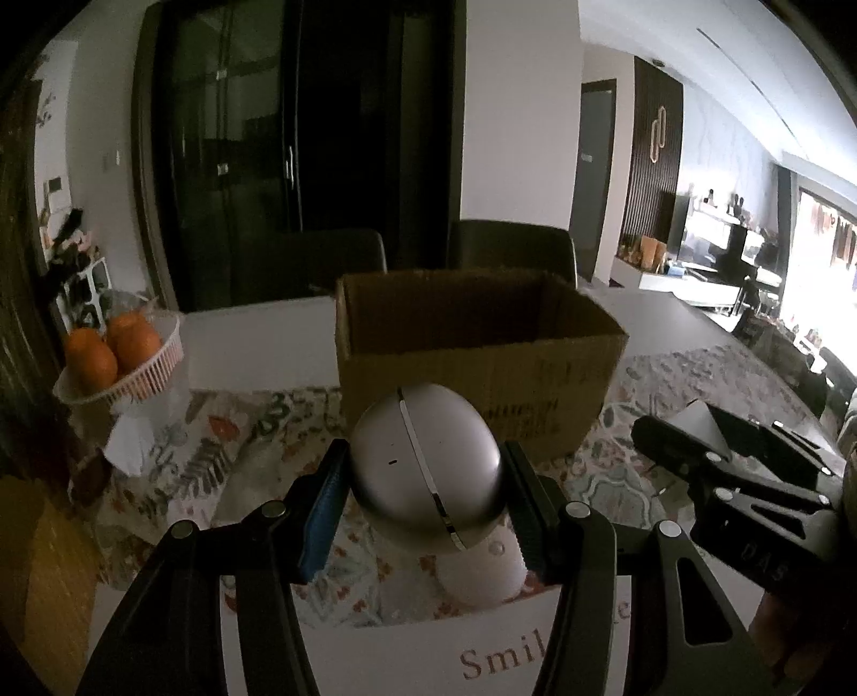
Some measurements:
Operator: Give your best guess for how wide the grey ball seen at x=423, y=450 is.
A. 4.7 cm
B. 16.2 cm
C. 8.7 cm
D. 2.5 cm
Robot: A
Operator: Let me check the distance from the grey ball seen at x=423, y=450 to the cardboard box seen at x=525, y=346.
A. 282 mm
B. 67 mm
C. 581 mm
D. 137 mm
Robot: D
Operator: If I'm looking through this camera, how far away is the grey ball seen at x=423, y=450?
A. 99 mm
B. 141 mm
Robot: A
